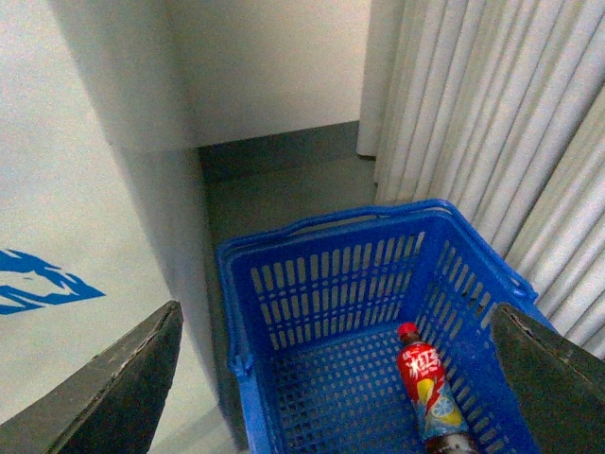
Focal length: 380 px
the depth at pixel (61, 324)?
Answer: I'd say 24.3cm.
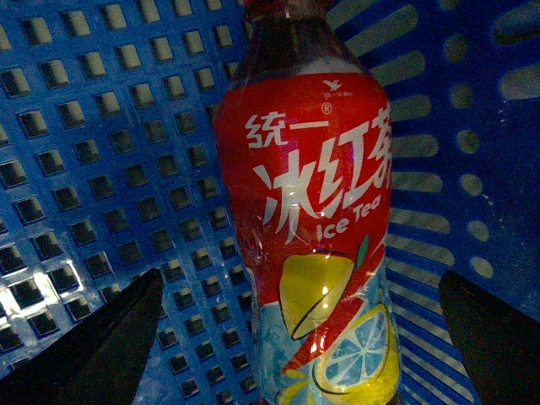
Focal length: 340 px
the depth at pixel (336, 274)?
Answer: I'd say 10.6cm.
